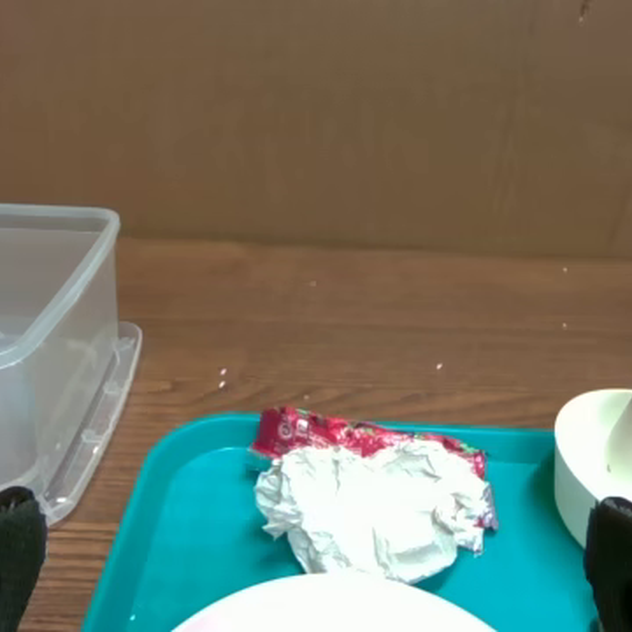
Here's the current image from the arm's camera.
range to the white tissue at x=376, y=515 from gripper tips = 16.9 centimetres.
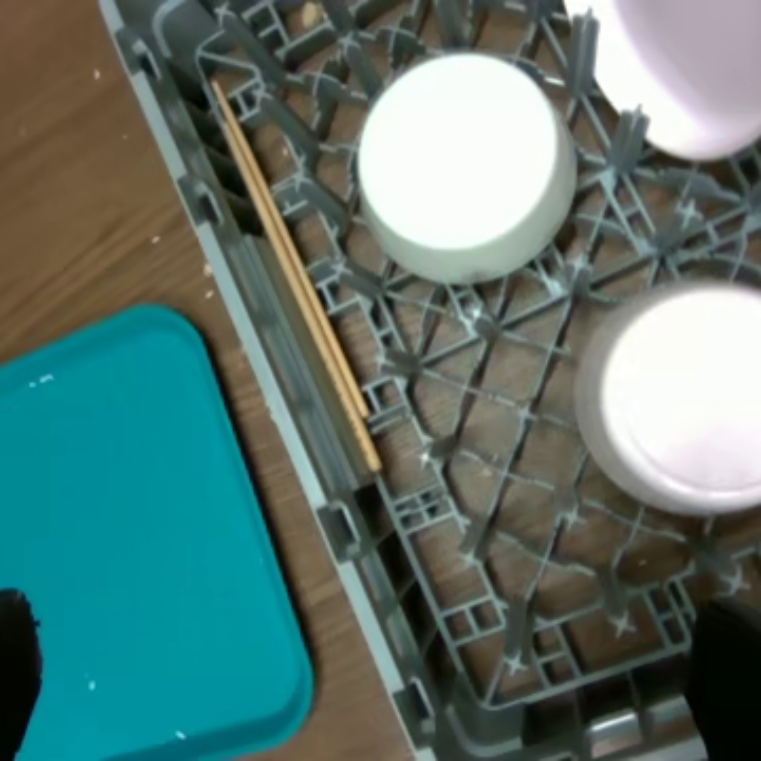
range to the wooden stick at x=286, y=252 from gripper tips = 35.6 centimetres.
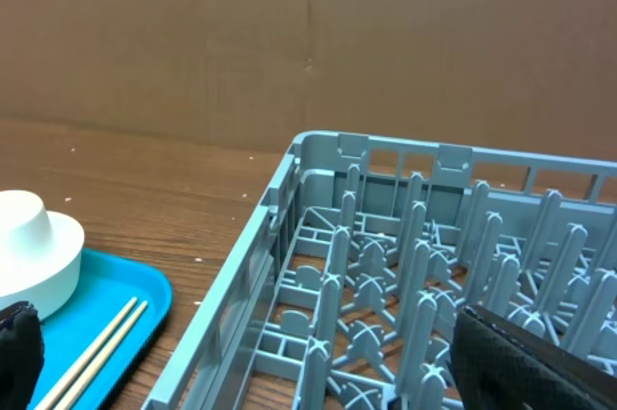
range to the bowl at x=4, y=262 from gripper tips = 28.8 centimetres.
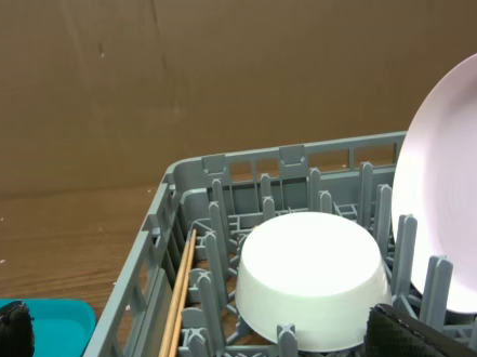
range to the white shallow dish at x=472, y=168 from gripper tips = 27.1 centimetres.
